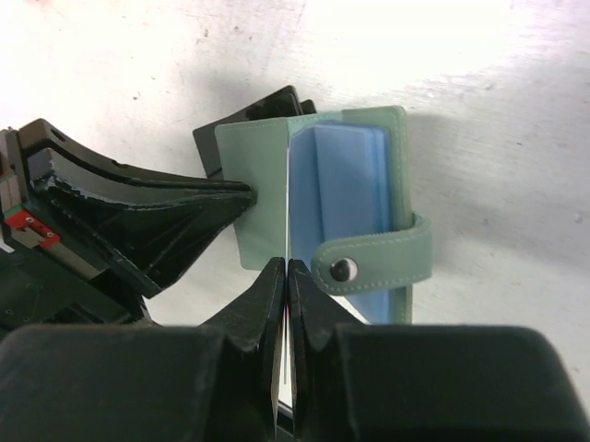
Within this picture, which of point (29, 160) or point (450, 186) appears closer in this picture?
point (29, 160)

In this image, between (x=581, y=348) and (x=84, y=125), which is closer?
(x=581, y=348)

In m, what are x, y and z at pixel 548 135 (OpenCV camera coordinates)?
(0.112, -0.037, 0.157)

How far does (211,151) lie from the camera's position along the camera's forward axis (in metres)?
0.254

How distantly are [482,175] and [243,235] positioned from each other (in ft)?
0.507

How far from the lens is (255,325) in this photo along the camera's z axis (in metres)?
0.079

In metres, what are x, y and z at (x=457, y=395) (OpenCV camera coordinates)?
(0.014, 0.015, 0.030)

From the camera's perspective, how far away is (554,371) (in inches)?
1.25

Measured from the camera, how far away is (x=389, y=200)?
0.467 feet

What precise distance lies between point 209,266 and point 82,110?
0.577 ft

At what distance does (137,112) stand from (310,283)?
0.761 feet

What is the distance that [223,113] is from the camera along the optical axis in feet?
0.782

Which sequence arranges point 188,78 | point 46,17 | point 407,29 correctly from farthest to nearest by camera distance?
point 46,17 → point 188,78 → point 407,29

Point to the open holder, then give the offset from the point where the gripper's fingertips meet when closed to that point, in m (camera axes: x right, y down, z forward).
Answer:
(346, 184), offset (0.026, -0.034, 0.012)

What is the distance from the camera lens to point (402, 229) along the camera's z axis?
140 mm

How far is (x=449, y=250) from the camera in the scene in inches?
7.66

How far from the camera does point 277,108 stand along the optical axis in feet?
0.710

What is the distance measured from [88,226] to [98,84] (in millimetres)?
183
